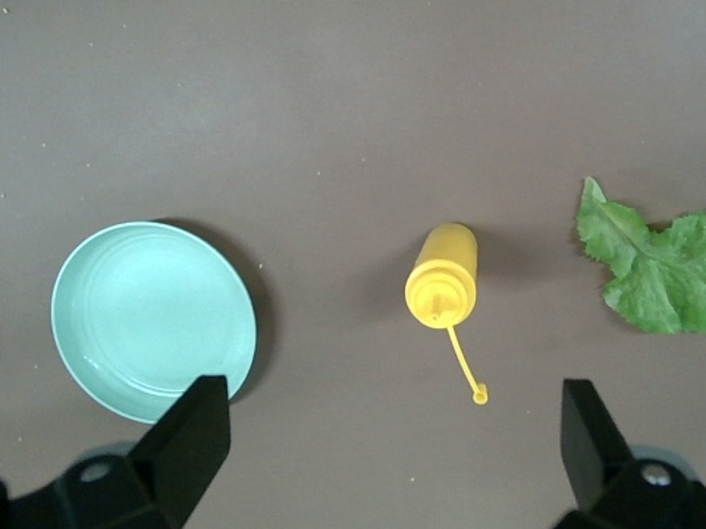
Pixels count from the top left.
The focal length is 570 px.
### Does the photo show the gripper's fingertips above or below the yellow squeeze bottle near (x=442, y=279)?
The gripper's fingertips appear below the yellow squeeze bottle near (x=442, y=279) in the photo.

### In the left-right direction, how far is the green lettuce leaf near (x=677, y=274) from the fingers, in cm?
Estimate: 22.2 cm to the right.

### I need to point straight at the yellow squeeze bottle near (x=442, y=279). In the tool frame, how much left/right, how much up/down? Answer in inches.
Go 0.6 in to the right and 1.0 in down.

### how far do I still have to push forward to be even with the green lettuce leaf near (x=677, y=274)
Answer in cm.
32.3 cm ahead.

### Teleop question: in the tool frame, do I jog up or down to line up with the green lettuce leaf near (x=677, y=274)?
For pointing at the green lettuce leaf near (x=677, y=274), the required vertical shift in the tool frame is down.

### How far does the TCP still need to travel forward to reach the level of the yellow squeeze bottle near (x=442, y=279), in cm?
20.3 cm forward.

